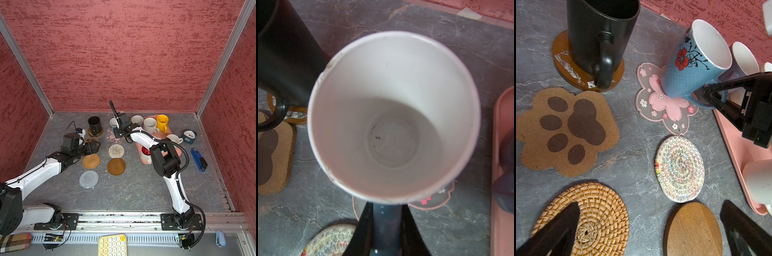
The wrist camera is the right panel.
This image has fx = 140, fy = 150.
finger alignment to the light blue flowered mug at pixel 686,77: right by 5.8 cm; up by 5.2 cm
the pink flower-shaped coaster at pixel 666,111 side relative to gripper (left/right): right
